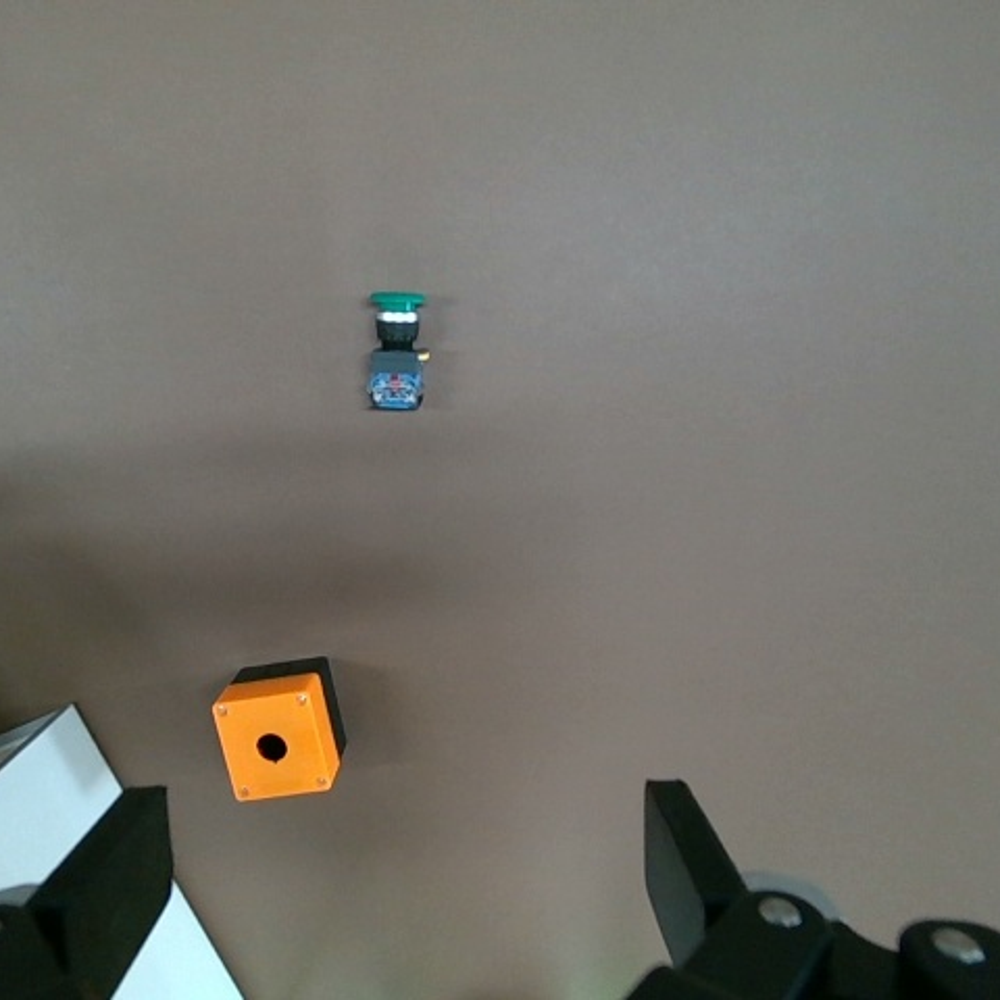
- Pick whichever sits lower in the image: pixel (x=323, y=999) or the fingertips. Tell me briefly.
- In the image, pixel (x=323, y=999) appears lower than the fingertips.
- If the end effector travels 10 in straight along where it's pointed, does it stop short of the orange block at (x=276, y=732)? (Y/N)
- Y
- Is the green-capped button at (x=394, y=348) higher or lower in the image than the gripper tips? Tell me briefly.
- In the image, the green-capped button at (x=394, y=348) appears higher than the gripper tips.
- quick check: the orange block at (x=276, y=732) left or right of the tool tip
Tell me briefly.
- For the orange block at (x=276, y=732), it's left.
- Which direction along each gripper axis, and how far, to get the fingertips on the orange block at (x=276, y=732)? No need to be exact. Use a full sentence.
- The gripper should go 5 in to the left, 6 in down and 15 in forward.
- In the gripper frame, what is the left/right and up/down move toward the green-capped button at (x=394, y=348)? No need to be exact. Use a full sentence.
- The offset is 1 in to the left and 5 in up.
